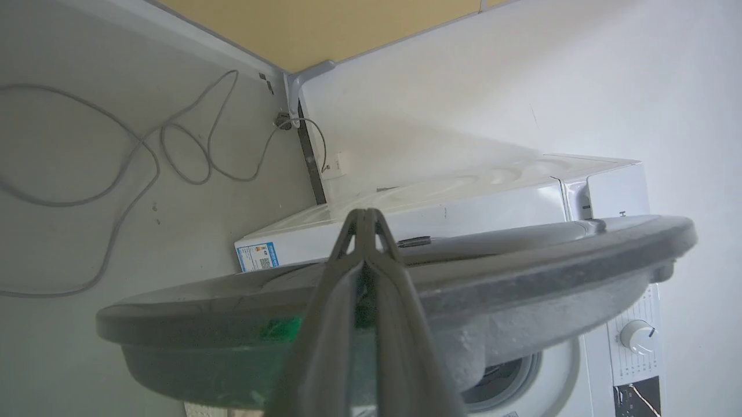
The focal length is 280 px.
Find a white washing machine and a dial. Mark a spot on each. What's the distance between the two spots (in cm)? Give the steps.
White washing machine: at (593, 375), depth ≈ 48.9 cm
Dial: at (640, 335), depth ≈ 46.5 cm
Gap in the image plane ≈ 10.5 cm
Depth gap = 48.9 - 46.5 = 2.4 cm
Total distance = √(gap in the image plane² + depth gap²) = √(10.5² + 2.4²) = 10.8 cm
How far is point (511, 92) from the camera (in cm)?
94.8
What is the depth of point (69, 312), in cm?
41.3
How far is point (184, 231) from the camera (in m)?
0.620
